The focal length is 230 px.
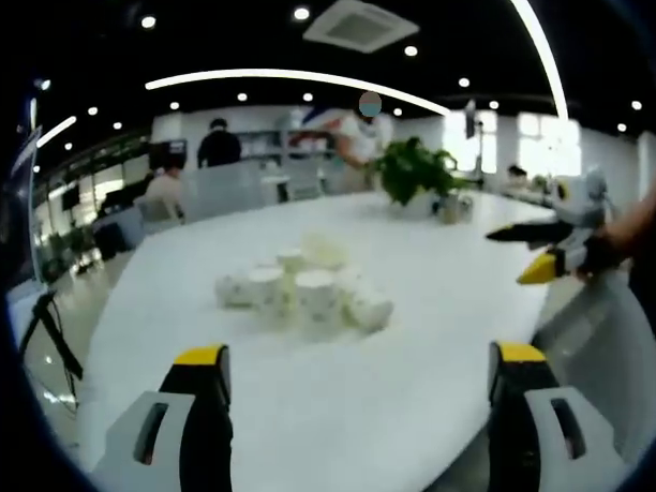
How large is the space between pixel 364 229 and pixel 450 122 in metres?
5.964

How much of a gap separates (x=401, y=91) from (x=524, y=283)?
5.506 metres

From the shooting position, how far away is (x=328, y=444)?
0.502 feet

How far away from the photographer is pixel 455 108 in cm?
451.9

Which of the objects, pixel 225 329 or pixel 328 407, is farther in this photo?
pixel 225 329

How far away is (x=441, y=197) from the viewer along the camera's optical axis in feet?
2.605

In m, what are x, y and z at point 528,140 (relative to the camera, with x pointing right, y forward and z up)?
(4.442, 3.209, 2.441)

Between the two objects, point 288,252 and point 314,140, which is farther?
point 314,140

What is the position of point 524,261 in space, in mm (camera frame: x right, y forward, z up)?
(531, 449, -40)

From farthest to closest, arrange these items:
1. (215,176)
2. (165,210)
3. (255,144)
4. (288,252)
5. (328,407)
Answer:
1. (255,144)
2. (165,210)
3. (215,176)
4. (288,252)
5. (328,407)

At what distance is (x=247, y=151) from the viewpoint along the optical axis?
4647 millimetres

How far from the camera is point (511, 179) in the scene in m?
2.617

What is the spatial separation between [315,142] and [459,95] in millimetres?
3779

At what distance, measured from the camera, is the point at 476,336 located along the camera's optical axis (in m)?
0.259

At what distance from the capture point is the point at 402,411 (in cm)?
18.0

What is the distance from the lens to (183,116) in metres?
3.625

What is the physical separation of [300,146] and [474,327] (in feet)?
18.586

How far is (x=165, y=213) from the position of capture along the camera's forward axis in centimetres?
135.8

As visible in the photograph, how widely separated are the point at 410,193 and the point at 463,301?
0.551 metres

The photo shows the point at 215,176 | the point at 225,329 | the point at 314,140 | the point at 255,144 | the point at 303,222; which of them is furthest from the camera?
the point at 314,140

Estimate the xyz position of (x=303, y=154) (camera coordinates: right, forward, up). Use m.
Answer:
(-0.634, 5.378, 2.268)

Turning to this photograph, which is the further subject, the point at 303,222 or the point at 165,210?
the point at 165,210

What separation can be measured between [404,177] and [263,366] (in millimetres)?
735
